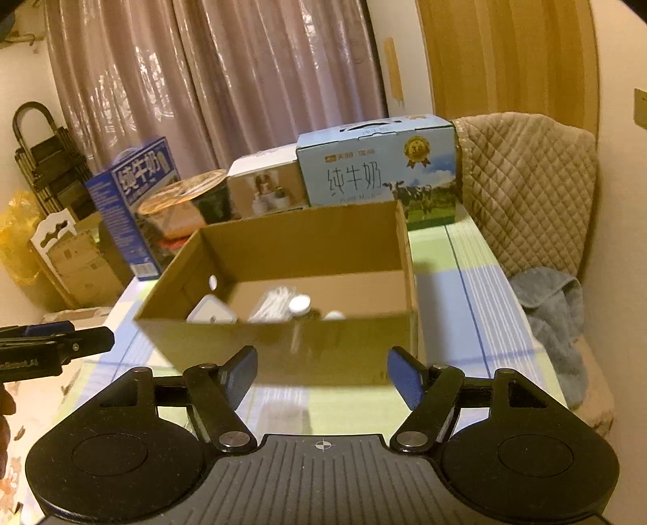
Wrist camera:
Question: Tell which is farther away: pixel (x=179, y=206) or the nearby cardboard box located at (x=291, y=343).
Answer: pixel (x=179, y=206)

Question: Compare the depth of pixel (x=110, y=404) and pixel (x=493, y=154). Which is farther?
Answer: pixel (x=493, y=154)

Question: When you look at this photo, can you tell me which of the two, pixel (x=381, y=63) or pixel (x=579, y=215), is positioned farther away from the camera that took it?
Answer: pixel (x=381, y=63)

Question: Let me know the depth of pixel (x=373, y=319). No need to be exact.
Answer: about 255 millimetres

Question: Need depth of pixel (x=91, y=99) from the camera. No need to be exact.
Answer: about 1148 millimetres

